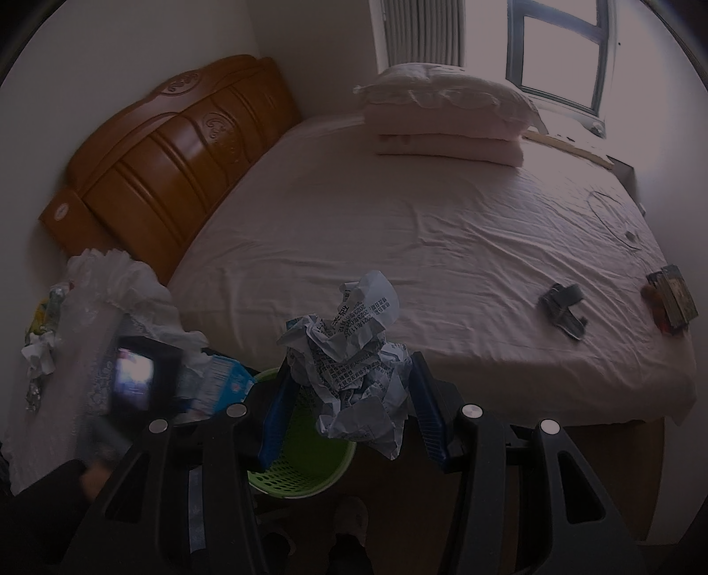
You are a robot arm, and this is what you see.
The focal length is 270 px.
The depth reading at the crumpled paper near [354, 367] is 10.5 centimetres.
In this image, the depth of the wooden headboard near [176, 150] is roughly 73.7 centimetres.
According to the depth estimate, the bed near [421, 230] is 74.6 centimetres from the camera.
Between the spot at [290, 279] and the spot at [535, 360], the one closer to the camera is the spot at [535, 360].
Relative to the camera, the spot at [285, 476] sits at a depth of 50.7 centimetres.
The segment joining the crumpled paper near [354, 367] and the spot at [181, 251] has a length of 97.2 centimetres.
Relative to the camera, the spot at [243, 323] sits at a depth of 63.8 centimetres.
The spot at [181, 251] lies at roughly 83.4 centimetres from the camera.
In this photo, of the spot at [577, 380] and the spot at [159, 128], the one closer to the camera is the spot at [577, 380].
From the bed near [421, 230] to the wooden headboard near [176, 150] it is 89.8 centimetres.
